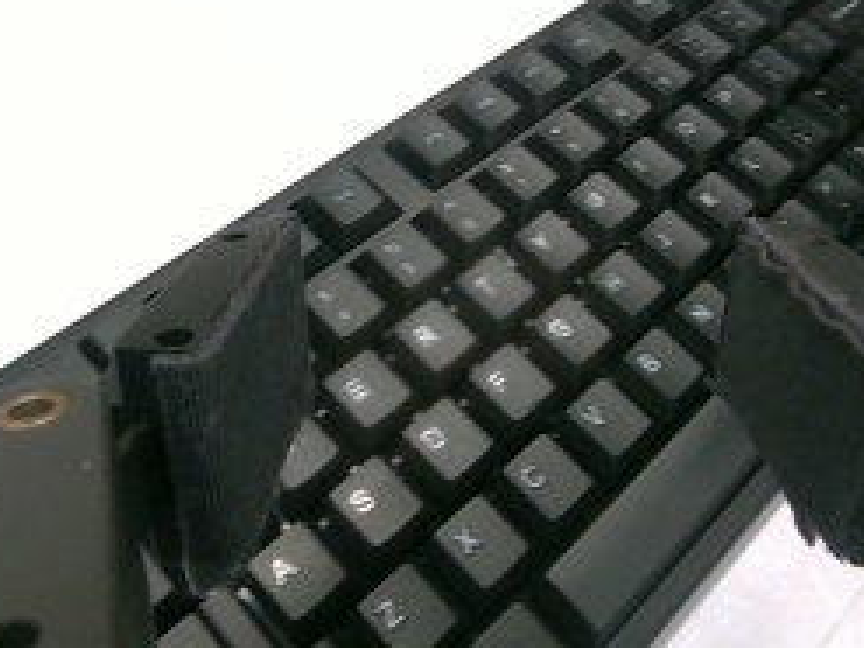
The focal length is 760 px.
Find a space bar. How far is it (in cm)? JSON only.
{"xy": [638, 537], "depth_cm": 14.8}
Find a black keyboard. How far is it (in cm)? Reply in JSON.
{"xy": [522, 481], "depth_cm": 14.9}
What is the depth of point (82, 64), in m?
0.221
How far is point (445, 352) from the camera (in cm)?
16.1
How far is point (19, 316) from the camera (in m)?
0.178
